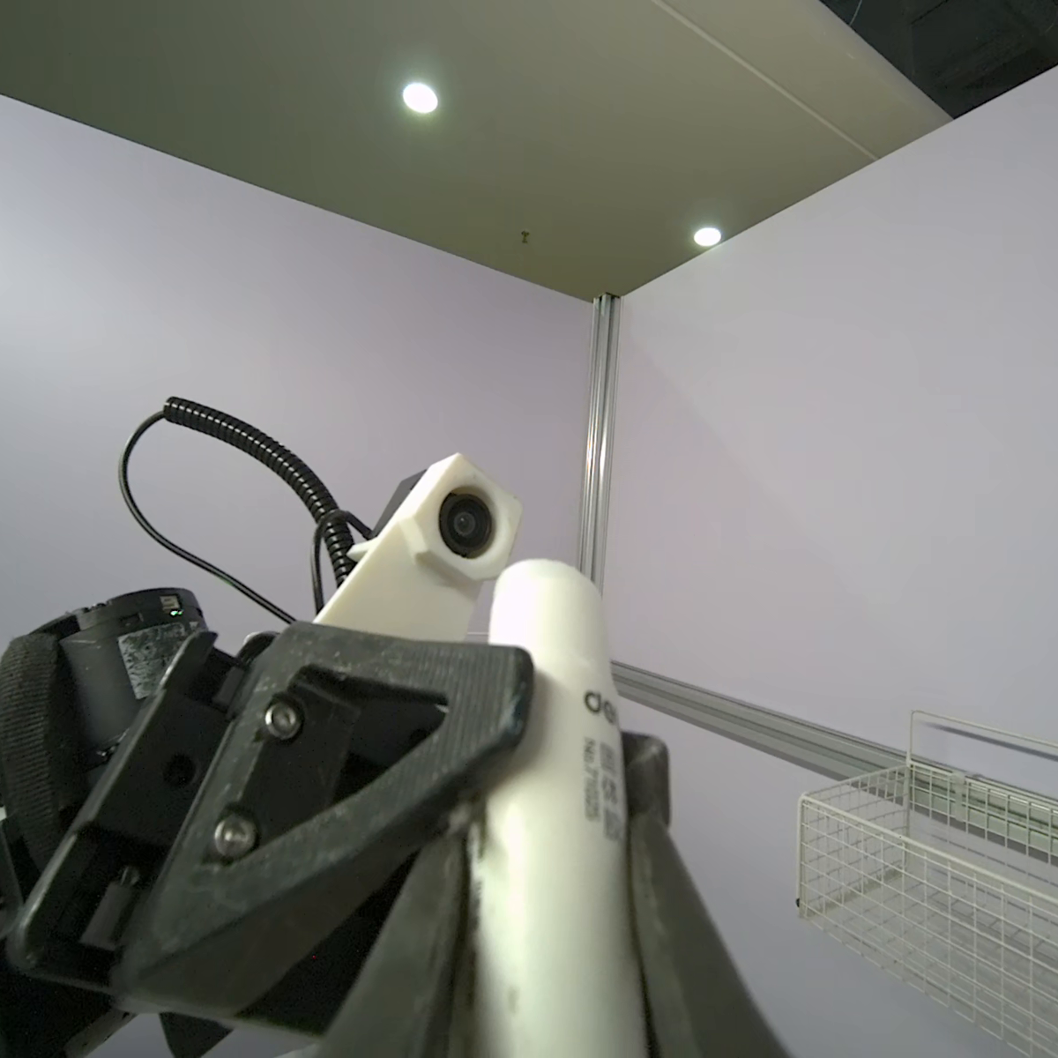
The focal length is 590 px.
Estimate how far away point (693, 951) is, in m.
0.064
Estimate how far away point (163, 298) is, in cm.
67.2
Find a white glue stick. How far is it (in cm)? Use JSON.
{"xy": [561, 1004], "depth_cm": 6.2}
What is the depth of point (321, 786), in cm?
11.5
